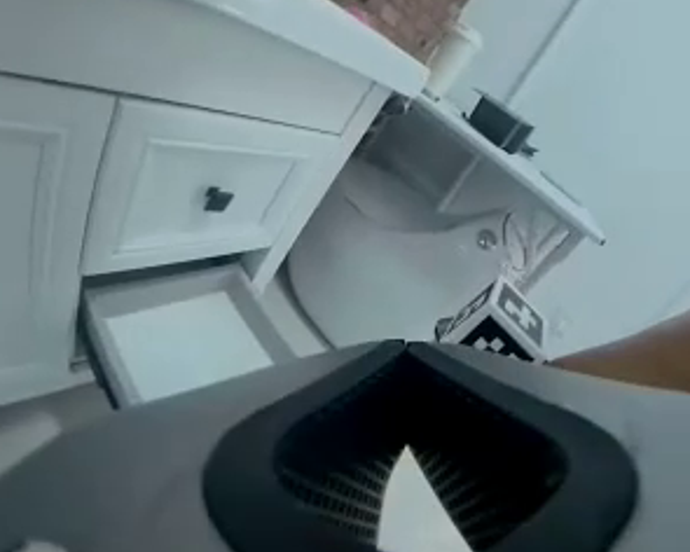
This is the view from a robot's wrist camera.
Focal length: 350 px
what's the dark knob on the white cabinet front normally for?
it's for gripping to pull the drawer open.
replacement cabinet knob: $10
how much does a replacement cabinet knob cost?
$10
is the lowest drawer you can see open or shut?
open
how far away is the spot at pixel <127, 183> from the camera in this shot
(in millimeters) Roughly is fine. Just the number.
316
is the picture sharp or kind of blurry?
kind of blurry
